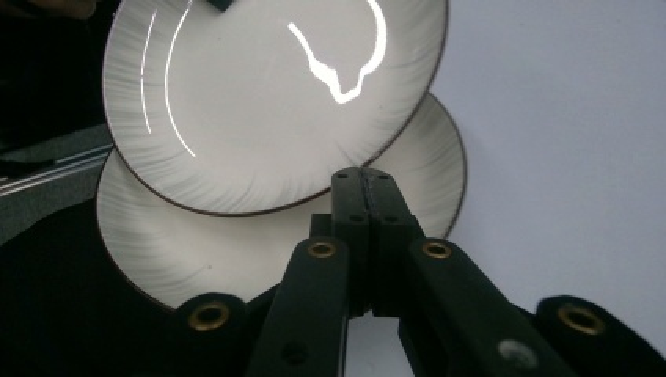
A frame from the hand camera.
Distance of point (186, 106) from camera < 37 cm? Yes
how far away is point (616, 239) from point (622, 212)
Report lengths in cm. Around 2.0 cm
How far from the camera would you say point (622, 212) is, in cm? Around 18.6 cm
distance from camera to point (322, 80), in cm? Around 17.9 cm
